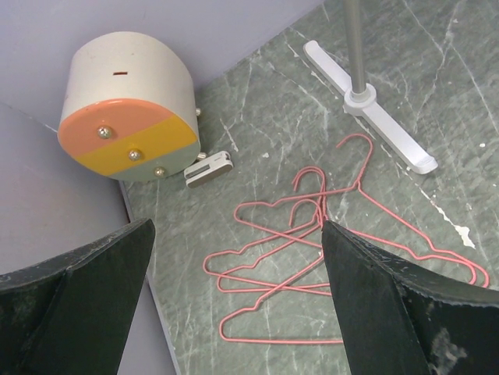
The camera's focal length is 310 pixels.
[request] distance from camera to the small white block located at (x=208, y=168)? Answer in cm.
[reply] about 62.7 centimetres
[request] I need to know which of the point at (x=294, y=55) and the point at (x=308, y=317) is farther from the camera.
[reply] the point at (x=294, y=55)
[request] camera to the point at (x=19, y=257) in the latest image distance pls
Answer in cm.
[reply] about 41.8 centimetres
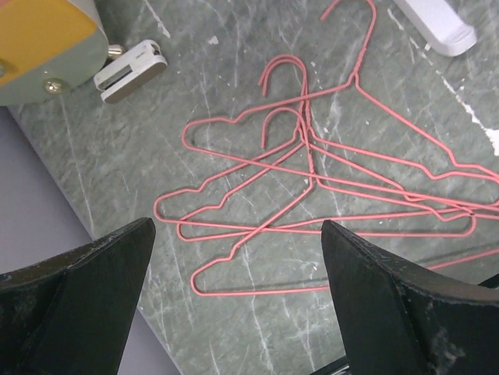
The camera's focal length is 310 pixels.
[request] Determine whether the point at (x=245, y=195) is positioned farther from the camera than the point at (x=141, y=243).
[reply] yes
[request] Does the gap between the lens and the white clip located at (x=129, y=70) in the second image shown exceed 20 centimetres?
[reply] yes
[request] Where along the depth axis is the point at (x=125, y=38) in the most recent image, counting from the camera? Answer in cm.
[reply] about 43.3 centimetres
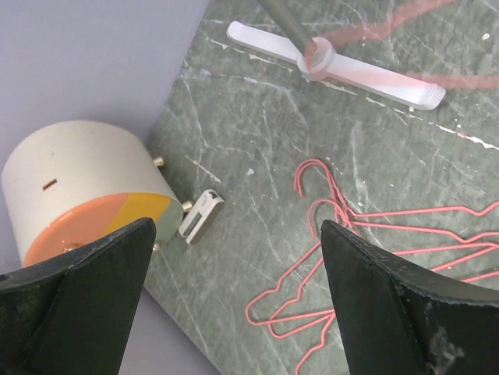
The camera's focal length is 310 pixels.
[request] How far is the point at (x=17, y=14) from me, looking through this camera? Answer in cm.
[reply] about 41.3 centimetres
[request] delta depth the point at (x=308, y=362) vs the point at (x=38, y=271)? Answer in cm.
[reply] about 36.3 centimetres
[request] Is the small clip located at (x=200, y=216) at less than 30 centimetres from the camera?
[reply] no
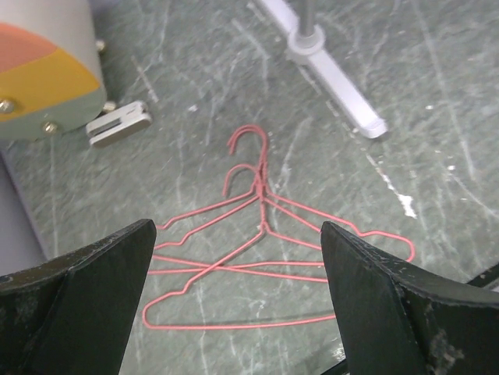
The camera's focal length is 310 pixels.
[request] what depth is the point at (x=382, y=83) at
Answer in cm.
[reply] about 46.6 centimetres
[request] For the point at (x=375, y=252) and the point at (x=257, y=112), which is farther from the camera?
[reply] the point at (x=257, y=112)
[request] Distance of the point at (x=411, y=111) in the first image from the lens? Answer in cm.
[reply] about 54.1 centimetres
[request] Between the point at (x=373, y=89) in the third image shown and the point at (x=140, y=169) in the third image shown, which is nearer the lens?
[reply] the point at (x=373, y=89) in the third image shown
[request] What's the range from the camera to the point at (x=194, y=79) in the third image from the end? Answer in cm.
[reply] about 41.3 centimetres
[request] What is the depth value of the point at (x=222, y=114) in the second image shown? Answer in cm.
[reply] about 40.7 centimetres
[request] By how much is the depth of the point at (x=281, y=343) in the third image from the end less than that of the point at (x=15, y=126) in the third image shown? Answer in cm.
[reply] 6.6 centimetres
